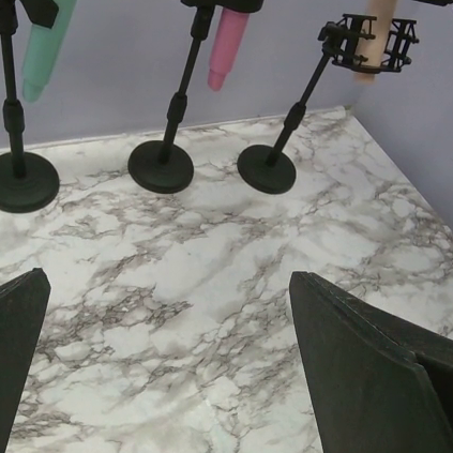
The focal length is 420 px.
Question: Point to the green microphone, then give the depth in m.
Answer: (53,32), 0.41 m

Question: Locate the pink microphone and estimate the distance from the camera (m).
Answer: (229,38), 0.51 m

